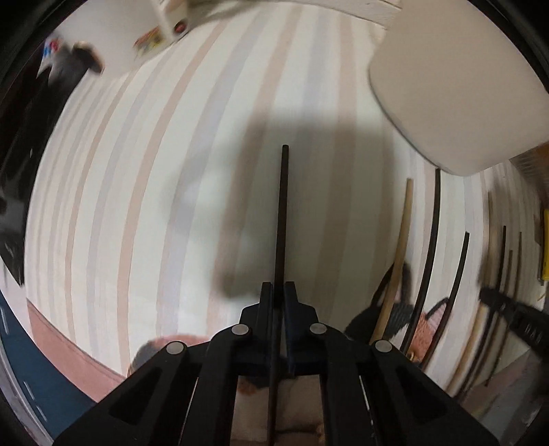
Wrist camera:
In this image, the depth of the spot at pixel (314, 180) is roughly 12.4 cm.
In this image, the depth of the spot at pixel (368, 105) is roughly 12.8 cm.
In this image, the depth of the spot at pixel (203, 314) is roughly 11.8 cm.
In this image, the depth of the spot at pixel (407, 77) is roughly 12.8 cm.
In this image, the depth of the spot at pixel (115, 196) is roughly 12.1 cm.
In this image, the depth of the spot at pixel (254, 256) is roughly 12.1 cm.
